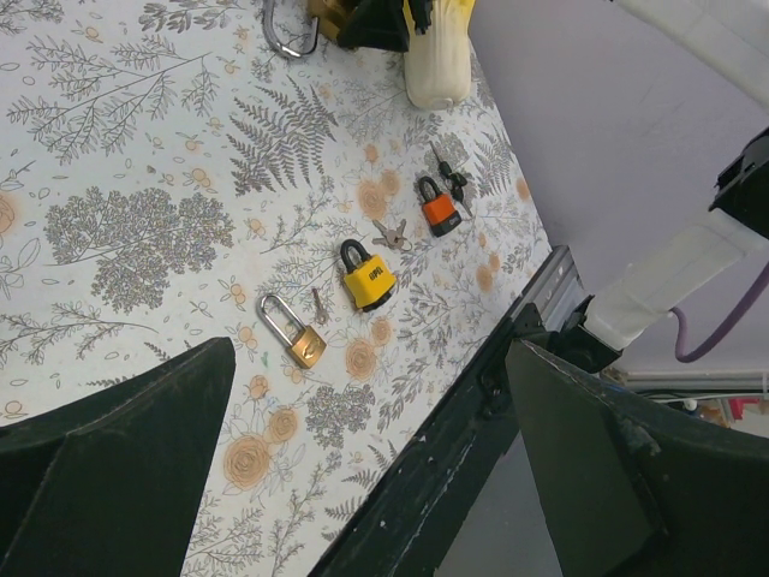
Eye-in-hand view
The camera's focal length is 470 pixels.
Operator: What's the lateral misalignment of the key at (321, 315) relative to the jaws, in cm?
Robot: left by 5.0 centimeters
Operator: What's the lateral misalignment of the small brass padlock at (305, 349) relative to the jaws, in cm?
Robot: left by 5.9 centimeters
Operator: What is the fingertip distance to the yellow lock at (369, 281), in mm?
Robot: 303 millimeters
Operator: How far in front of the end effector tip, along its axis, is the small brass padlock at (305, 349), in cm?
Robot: 14.1 centimeters
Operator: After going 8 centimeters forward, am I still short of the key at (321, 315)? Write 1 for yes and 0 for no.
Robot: 1
